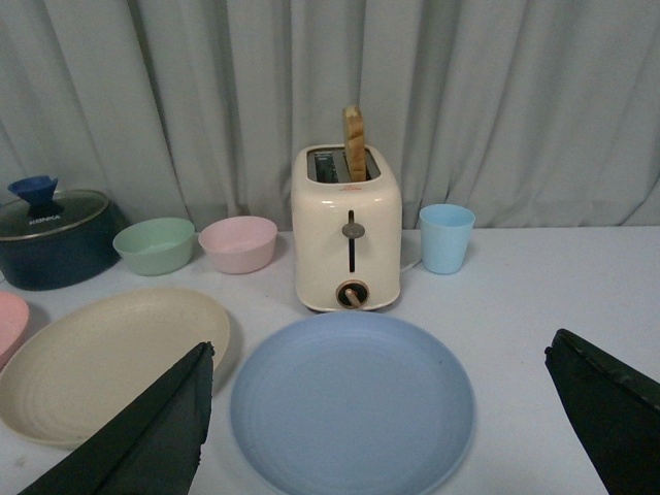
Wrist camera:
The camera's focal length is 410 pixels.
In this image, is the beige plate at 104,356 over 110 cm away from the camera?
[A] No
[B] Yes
A
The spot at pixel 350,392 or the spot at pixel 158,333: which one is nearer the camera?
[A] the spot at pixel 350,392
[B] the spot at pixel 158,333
A
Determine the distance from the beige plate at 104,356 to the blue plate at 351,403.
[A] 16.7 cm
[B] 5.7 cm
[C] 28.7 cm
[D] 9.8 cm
C
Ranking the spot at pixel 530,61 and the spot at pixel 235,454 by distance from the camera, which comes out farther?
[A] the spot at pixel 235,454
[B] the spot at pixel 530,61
B
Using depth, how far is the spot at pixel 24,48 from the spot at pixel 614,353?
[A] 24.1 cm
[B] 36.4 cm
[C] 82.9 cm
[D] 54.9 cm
C
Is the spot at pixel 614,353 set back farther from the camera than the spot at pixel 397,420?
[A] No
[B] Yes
B
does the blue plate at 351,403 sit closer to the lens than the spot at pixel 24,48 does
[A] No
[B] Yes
B
